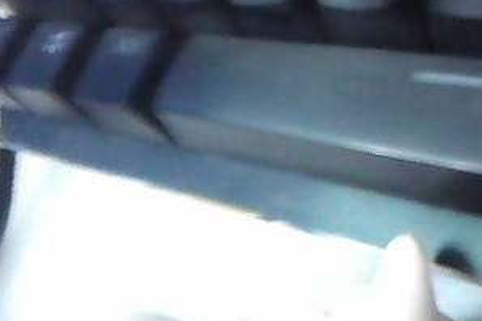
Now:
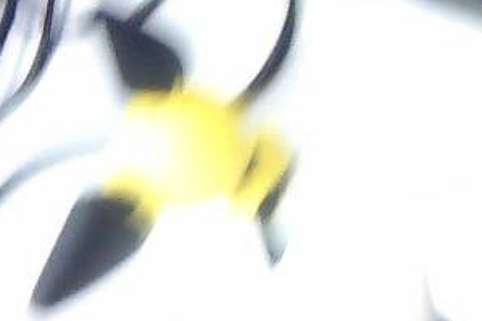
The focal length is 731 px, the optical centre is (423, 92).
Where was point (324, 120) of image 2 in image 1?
out of view
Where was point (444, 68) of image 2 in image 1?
[153, 253]
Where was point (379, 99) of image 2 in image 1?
[82, 309]
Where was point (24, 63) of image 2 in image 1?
out of view
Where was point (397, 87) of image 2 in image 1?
[102, 290]
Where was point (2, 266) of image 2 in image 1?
out of view
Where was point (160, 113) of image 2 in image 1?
out of view
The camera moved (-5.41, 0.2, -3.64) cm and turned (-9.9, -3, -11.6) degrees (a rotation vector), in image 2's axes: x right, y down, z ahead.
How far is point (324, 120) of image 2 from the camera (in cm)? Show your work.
Match in image 1: out of view, so can't triangulate
Estimated depth ≈ 19.9 cm
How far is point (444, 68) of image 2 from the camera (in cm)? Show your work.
Match in image 1: (153, 253)
Lens distortion: small
With the camera's turn undone = (153, 253) rotated by (9.9, 3, 11.6) degrees = (186, 72)
Disparity in x = 186 − 444 = -258 px
Pixels from centre = 186 − 423 = -237 px
Depth = (focal length × move right − pixels from centre × move ahead) / disparity = (731 × (-5.41) − (-237) × (-3.64)) / (-258) = (-3954.71 − 862.68) / (-258) = -4817.39 / (-258) = 18.7 cm
